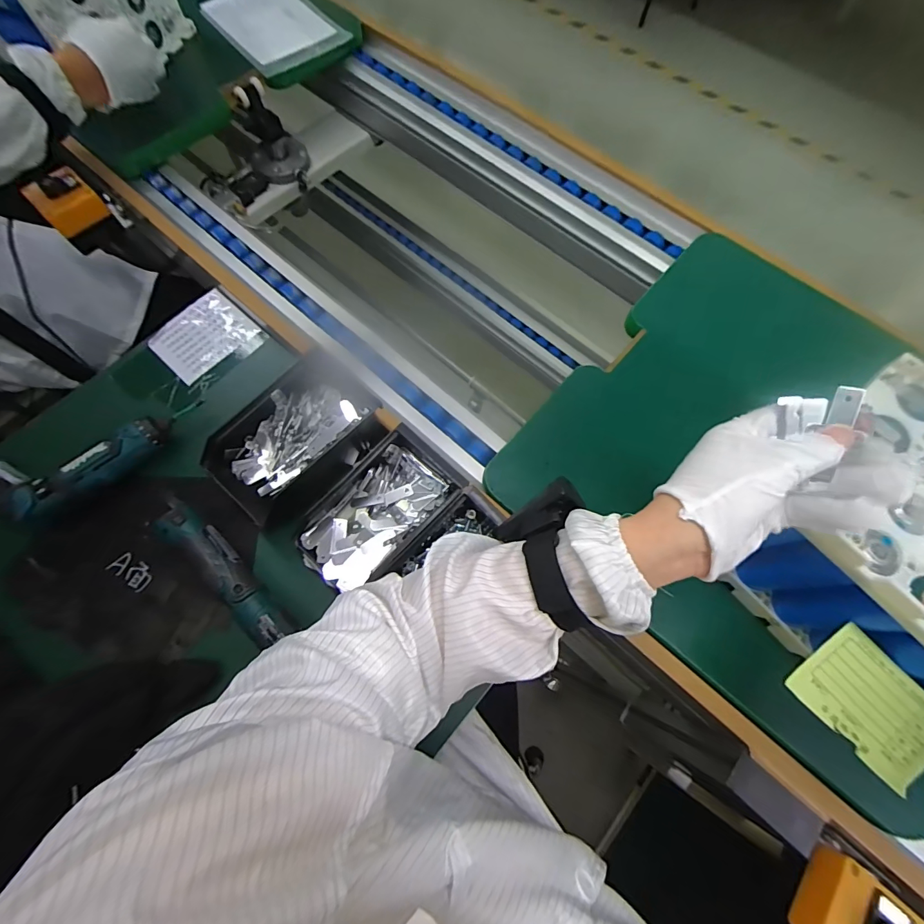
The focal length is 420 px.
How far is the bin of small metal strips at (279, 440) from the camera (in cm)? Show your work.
Endpoints: (344, 370), (225, 492)
Real size ≈ 19.7 cm
Size in the image = √((344 - 225)² + (492 - 370)²) = 170 px
Depth = focal length · real size / size in the image = 420 · 19.7 / 170 = 48.7 cm
